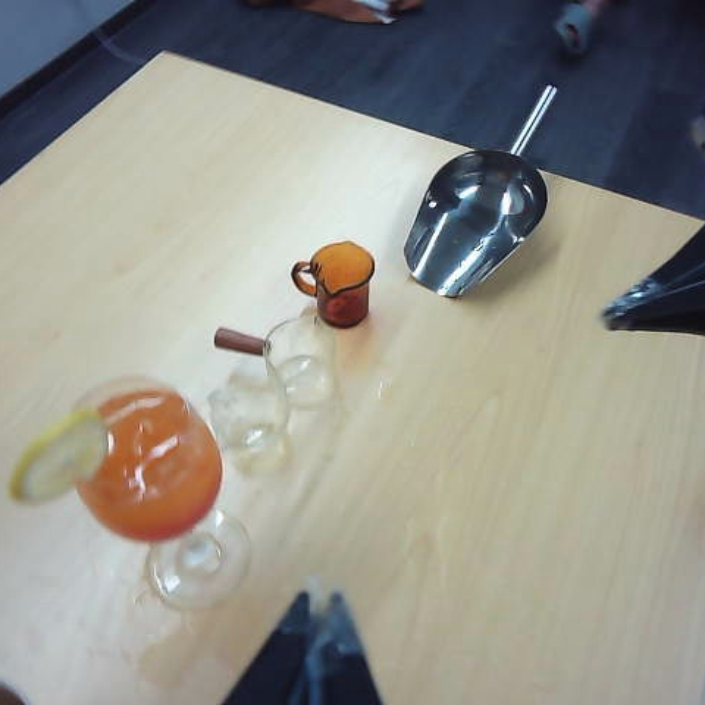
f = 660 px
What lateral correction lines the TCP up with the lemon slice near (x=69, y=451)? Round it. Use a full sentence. Relative to the jaws, the side-to-side position of the lemon slice near (x=69, y=451) is 6 inches to the left.
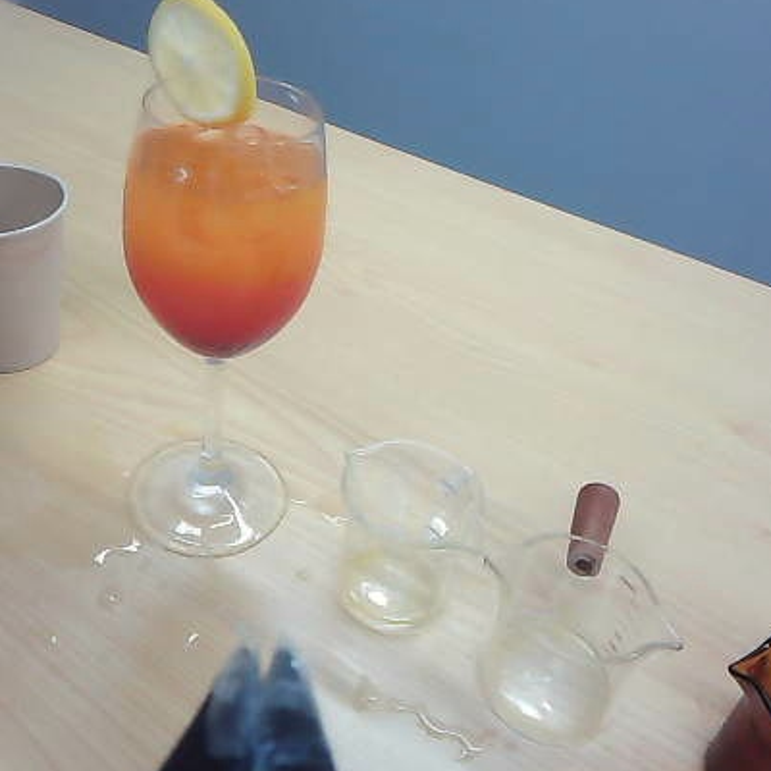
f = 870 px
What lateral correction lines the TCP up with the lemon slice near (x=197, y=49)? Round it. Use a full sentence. Relative to the jaws, the side-to-side position of the lemon slice near (x=197, y=49) is 2 inches to the left.
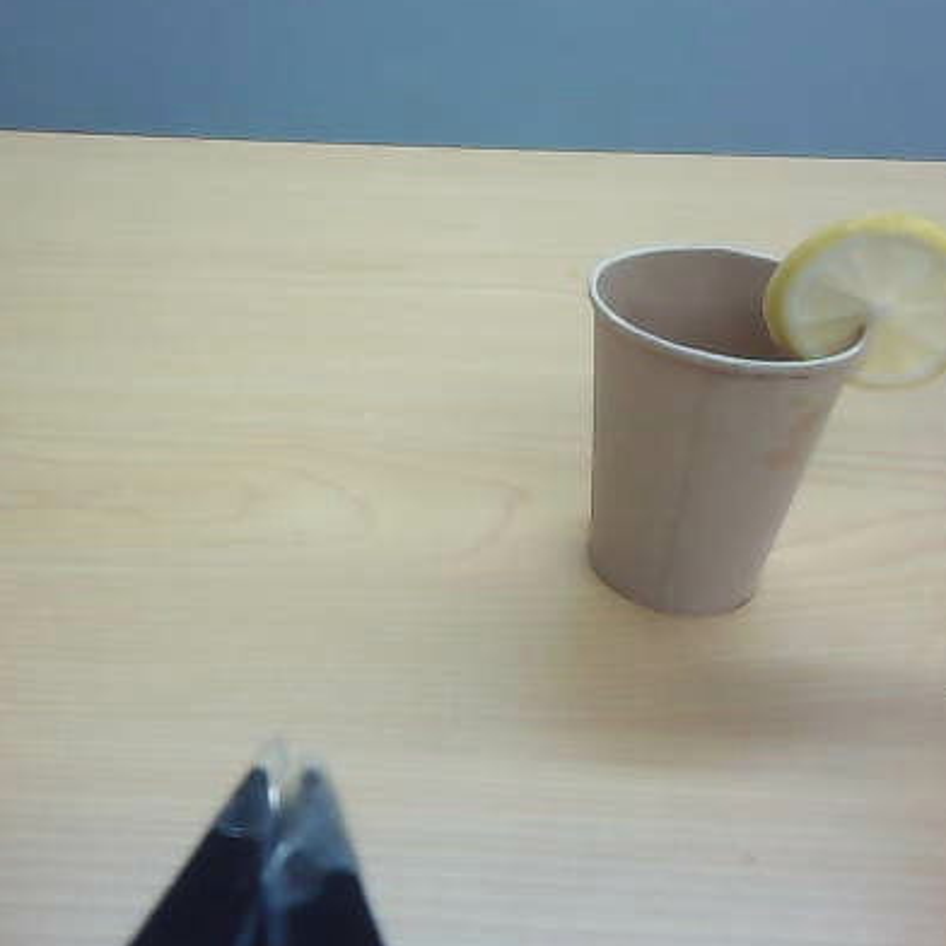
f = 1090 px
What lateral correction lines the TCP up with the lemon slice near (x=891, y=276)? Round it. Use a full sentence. Relative to the jaws, the side-to-side position of the lemon slice near (x=891, y=276) is 6 inches to the right.
